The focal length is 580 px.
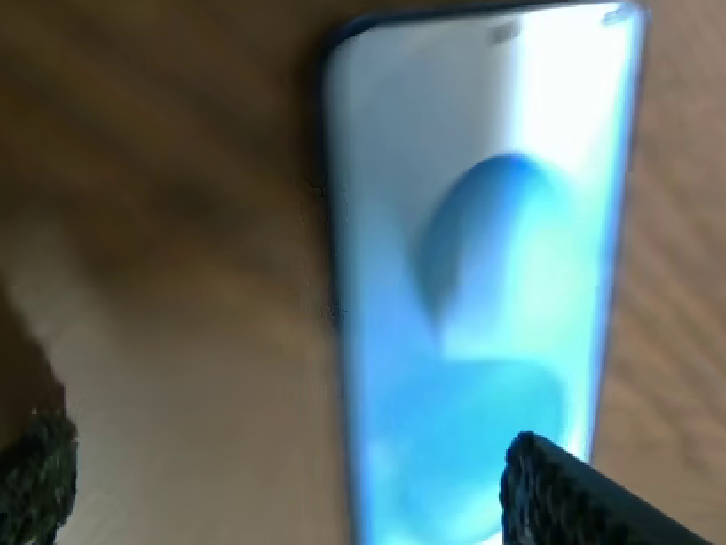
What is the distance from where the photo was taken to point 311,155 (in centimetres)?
10.4

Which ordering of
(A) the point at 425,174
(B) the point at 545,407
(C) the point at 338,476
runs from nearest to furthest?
1. (A) the point at 425,174
2. (C) the point at 338,476
3. (B) the point at 545,407

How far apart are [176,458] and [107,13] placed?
0.261ft

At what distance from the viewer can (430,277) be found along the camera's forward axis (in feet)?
0.388

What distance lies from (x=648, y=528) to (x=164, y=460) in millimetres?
80

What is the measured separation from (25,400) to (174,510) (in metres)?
0.039

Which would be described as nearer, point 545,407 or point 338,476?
point 338,476

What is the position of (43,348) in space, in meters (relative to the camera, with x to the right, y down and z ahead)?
(-0.052, 0.012, 0.088)

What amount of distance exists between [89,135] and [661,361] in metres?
0.184

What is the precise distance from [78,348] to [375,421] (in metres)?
0.063

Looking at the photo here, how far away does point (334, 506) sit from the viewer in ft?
0.447

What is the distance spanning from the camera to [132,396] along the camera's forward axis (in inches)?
3.91

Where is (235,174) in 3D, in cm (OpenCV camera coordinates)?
(-2.2, -1.7, 9.8)

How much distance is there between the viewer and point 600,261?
5.92 inches

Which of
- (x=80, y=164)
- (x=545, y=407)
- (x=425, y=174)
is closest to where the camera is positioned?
(x=80, y=164)

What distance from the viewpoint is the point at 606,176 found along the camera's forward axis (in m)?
0.139

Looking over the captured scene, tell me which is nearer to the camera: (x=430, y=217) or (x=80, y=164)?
(x=80, y=164)

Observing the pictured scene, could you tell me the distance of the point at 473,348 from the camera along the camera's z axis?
13.2cm

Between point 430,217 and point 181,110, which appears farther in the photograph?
point 430,217

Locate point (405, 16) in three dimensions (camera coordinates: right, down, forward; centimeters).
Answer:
(0.7, -4.6, 10.4)

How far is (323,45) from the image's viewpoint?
0.099 metres

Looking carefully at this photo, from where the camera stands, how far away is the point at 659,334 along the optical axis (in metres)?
0.191

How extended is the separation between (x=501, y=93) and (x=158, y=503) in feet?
0.339
